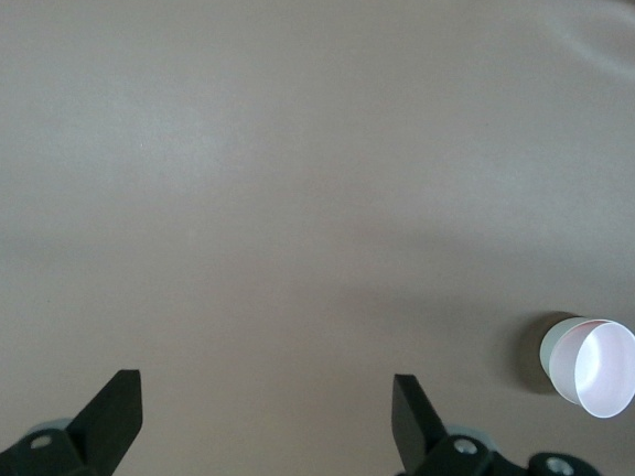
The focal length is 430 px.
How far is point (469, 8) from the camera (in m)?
0.547
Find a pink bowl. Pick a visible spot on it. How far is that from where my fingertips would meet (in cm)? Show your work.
Where the fingertips would meet: pixel (267, 398), depth ≈ 16.4 cm
Pink bowl: pixel (599, 368), depth ≈ 55.6 cm
Forward = object depth - fingertip depth = 55.6 - 16.4 = 39.2 cm
Right of the fingertips ≈ 41.1 cm
Down from the fingertips ≈ 11.0 cm
Distance = √(forward² + right² + down²) = √(39.2² + 41.1² + 11.0²) = 57.9 cm
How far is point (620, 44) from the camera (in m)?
0.549
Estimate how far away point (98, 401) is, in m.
0.128
